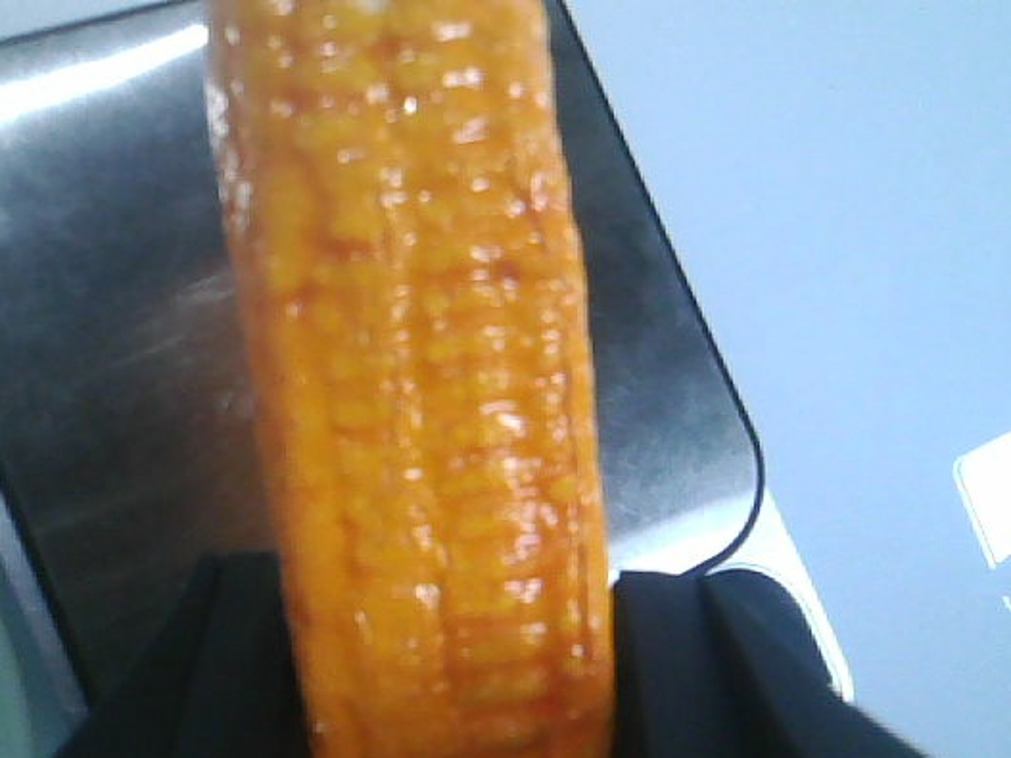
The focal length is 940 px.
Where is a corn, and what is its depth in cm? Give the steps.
Position in the image: (405, 248)
Edge pixels: (263, 451), (591, 404)
Span in the image = sqrt((591 - 263)**2 + (451 - 404)**2) = 331 px
Actual span ~ 3.1 cm
Distance = focal length * actual span / span in the image = 940 * 3.1 / 331 = 8.8 cm
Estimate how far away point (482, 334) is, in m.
0.086
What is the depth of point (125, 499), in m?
0.158
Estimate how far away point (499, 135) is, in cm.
8.7
